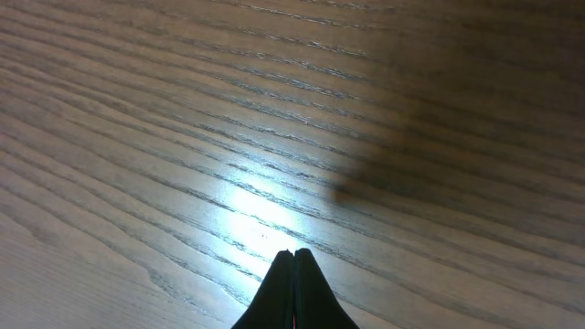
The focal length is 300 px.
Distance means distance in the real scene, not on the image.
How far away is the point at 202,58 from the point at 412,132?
0.08m

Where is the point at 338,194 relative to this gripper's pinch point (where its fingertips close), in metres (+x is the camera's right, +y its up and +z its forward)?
(0.019, 0.023, 0.017)

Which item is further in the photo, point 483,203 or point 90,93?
point 90,93

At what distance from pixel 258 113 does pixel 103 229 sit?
10.8 cm

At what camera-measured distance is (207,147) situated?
121mm

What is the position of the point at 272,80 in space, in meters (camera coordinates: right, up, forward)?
(-0.006, 0.029, 0.106)

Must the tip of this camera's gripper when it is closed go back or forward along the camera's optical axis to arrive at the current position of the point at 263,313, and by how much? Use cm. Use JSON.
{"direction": "back", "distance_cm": 3.7}

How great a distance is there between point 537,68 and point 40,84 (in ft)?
0.64

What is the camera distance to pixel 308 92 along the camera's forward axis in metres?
0.10

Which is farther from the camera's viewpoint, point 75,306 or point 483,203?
point 75,306

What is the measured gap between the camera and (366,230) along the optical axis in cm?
11.2

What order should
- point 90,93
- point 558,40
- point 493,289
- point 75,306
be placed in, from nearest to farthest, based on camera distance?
point 558,40
point 493,289
point 90,93
point 75,306

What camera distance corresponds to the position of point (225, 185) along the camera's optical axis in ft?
0.41

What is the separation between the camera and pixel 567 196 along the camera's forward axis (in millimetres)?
91

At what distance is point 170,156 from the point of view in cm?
12.8

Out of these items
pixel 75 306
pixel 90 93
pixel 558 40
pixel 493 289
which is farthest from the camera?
pixel 75 306

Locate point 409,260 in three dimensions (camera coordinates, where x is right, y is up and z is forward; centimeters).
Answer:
(4.5, -3.6, 11.1)

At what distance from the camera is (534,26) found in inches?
3.20

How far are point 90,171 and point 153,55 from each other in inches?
2.73

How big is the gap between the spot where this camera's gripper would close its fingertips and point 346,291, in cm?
4.1

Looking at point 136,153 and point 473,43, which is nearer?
point 473,43

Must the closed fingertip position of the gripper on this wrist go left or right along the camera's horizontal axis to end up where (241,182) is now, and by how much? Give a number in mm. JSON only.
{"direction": "left", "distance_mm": 19}

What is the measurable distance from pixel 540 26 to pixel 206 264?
150 millimetres

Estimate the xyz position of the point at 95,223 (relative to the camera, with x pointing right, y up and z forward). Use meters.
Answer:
(-0.101, -0.031, 0.153)

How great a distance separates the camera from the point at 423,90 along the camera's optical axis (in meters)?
0.09

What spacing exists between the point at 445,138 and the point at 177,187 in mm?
108

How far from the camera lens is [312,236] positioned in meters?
0.12
